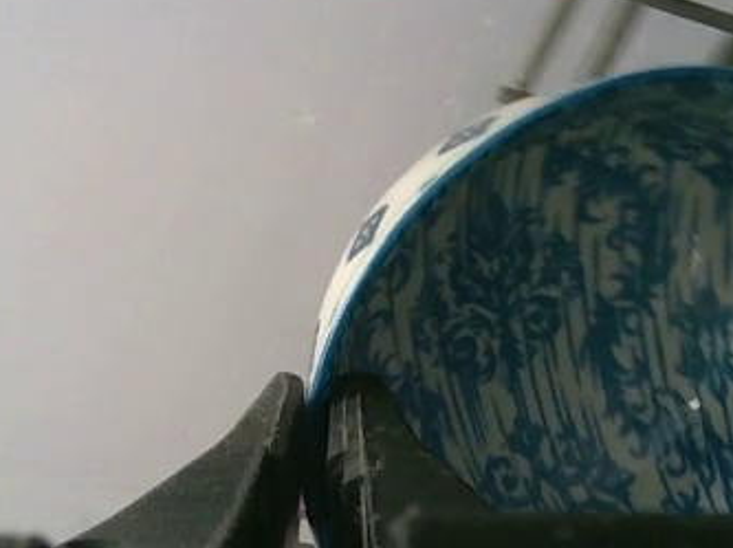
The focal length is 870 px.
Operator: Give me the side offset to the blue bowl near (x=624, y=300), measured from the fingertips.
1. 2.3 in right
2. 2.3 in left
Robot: 1
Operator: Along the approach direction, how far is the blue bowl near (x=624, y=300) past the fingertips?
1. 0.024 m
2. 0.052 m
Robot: 1
